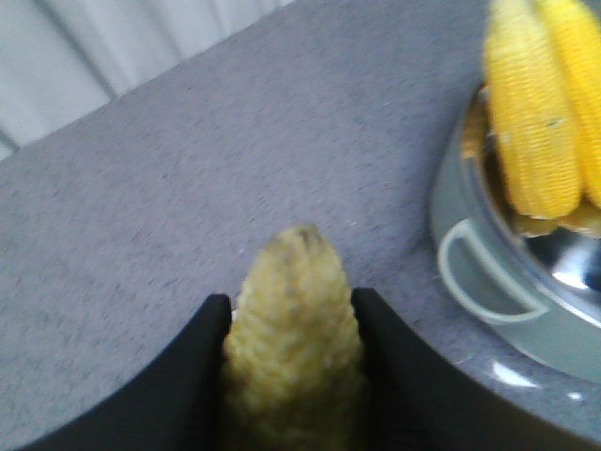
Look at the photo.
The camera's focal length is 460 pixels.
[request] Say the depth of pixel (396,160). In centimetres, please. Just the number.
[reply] 48.0
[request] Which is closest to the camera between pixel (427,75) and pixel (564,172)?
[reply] pixel (564,172)
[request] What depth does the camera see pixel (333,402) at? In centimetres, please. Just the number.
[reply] 7.0
